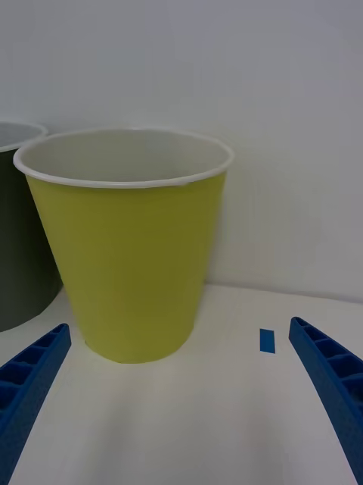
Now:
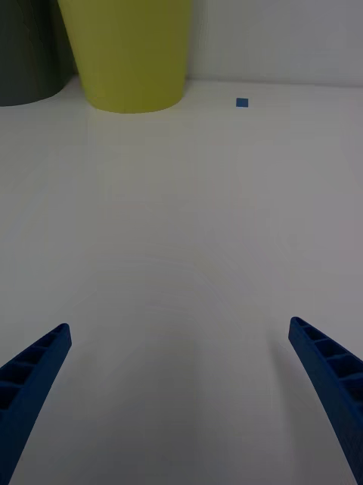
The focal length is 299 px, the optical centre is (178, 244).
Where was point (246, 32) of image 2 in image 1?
[271, 248]
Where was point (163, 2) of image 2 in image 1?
[177, 275]
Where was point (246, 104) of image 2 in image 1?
[272, 347]
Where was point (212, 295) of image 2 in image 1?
out of view
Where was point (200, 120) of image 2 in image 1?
[216, 387]
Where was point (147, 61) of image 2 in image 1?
[153, 321]
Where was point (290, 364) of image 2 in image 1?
out of view
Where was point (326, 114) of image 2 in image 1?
out of view
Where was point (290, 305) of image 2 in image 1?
out of view
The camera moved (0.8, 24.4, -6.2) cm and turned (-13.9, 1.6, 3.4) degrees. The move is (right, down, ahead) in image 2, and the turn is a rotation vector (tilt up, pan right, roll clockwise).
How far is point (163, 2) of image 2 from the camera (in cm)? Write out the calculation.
Same point in image 1: (177, 275)
Lens distortion: too large to triangulate
Estimated depth ≈ 34.4 cm
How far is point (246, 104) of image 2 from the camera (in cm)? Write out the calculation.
Same point in image 1: (272, 347)
Lens distortion: small
Without the rotation = (272, 347) rotated by (13.9, -1.6, -3.4) degrees = (262, 265)
Disparity in y = 265 - 104 = 161 px
Pixels from centre = 265 - 244 = 21 px
Depth = (focal length · move down - pixels from centre · move ahead) / disparity = (299 · 24.4 - 21 · (-6.2)) / 161 = (7295.6 - (-130.2)) / 161 = 7425.8 / 161 = 46.1 cm
